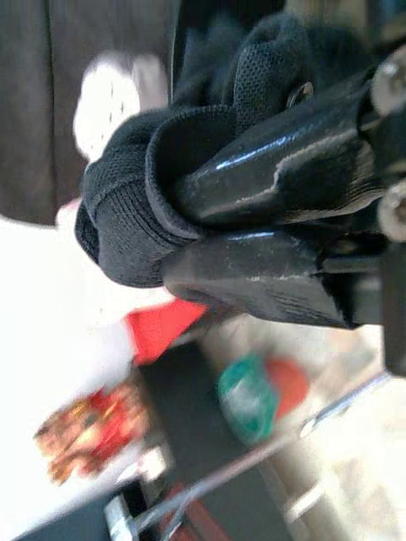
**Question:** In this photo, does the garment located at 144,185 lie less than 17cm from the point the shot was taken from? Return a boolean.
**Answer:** true

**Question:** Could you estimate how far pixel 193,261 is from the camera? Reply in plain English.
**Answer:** From the viewpoint of this photo, pixel 193,261 is 7.0cm away.

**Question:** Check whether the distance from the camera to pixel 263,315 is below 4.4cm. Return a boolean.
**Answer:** false

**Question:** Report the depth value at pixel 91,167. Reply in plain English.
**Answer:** Relative to the camera, pixel 91,167 sits at a depth of 9.5cm.

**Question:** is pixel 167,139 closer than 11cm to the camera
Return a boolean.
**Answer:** true

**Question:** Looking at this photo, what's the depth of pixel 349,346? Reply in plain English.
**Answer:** The picture puts pixel 349,346 at a depth of 106.5cm.

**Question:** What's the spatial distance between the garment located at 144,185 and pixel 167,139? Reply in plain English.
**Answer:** The straight-line distance between the garment located at 144,185 and pixel 167,139 is 1.3cm.

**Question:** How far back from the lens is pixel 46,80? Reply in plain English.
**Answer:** The camera sees pixel 46,80 at a depth of 82.8cm.

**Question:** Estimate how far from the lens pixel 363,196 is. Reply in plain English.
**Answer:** From the viewpoint of this photo, pixel 363,196 is 6.5cm away.

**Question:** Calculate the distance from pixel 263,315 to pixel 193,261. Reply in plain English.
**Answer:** Pixel 193,261 lies at a distance from pixel 263,315 of about 1.8cm.

